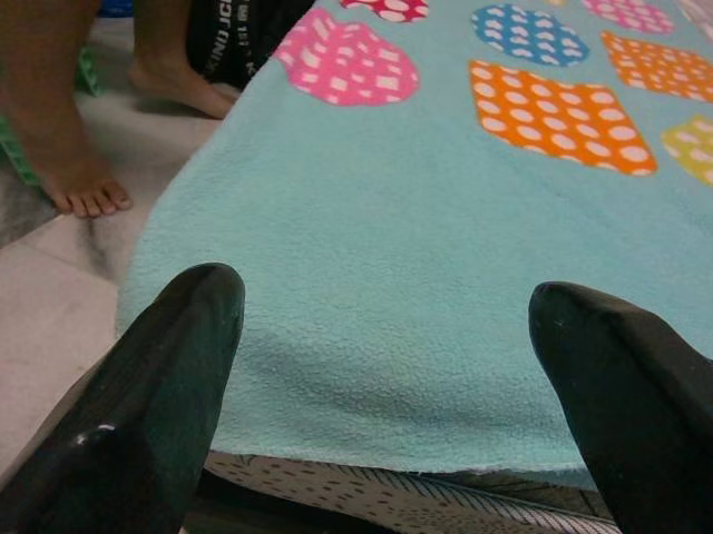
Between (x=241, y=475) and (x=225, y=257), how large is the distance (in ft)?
0.544

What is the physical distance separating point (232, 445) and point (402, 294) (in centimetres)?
10.1

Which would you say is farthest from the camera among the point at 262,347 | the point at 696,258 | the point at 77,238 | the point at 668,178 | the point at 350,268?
the point at 77,238

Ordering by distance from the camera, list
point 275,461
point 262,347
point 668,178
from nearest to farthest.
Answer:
1. point 262,347
2. point 275,461
3. point 668,178

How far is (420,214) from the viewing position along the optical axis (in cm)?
25.8

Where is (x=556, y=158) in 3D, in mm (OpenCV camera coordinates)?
(140, -77, 328)

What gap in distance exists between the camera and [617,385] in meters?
0.072

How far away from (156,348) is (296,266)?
0.151 metres

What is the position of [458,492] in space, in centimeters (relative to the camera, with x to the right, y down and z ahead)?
(4.9, 11.7, 23.2)

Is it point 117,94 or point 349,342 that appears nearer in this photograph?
point 349,342

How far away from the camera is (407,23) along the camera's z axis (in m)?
0.438

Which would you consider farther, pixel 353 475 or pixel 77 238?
pixel 77 238

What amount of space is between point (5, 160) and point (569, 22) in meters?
0.926

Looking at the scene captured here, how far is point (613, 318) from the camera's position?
75 millimetres

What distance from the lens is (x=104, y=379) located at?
0.060 metres

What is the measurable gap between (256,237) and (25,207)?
0.759m

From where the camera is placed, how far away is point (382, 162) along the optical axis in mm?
282

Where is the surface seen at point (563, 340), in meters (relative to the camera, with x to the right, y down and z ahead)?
(0.040, 0.015, 0.090)

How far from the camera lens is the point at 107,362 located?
6.4 centimetres

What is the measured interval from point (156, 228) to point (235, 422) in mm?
98

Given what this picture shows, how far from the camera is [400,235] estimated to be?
244 mm

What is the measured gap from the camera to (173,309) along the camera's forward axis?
7.5cm

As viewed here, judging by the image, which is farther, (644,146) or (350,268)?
(644,146)
